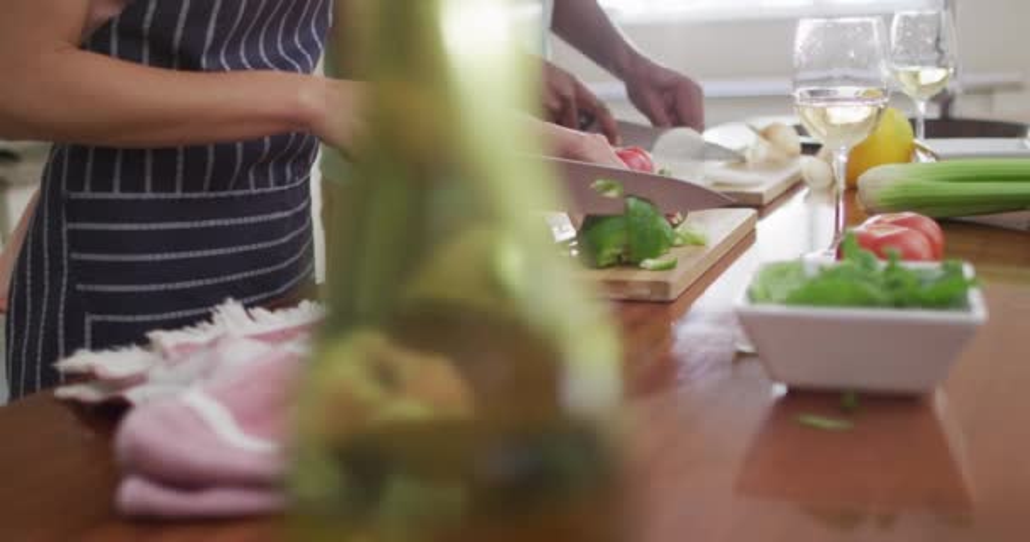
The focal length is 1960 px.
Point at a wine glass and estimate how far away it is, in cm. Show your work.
Position in the image: (841, 87)
Edges: (837, 241), (841, 17)
Span in the image = √((841 - 837)² + (241 - 17)²) = 224 px
Actual span ≈ 21.5 cm
Distance from the camera = focal length × actual span / span in the image = 1960 × 21.5 / 224 = 188.1 cm
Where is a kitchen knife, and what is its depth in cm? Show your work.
Position in the image: (632, 185)
Edges: (548, 165), (734, 202)
Span in the image = √((734 - 548)² + (202 - 165)²) = 190 px
Actual span ≈ 16.6 cm
Distance from the camera = focal length × actual span / span in the image = 1960 × 16.6 / 190 = 171.2 cm
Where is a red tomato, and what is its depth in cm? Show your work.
Position in the image: (915, 226)
Edges: (876, 215), (942, 239)
Span in the image = √((942 - 876)² + (239 - 215)²) = 70 px
Actual span ≈ 6.0 cm
Distance from the camera = focal length × actual span / span in the image = 1960 × 6.0 / 70 = 168.0 cm
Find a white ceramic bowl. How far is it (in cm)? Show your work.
Position in the image: (861, 344)
Edges: (754, 344), (971, 337)
Span in the image = √((971 - 754)² + (344 - 337)²) = 217 px
Actual span ≈ 13.8 cm
Distance from the camera = focal length × actual span / span in the image = 1960 × 13.8 / 217 = 124.6 cm
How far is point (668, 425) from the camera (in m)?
1.234
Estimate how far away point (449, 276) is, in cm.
79.4
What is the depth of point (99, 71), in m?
1.650
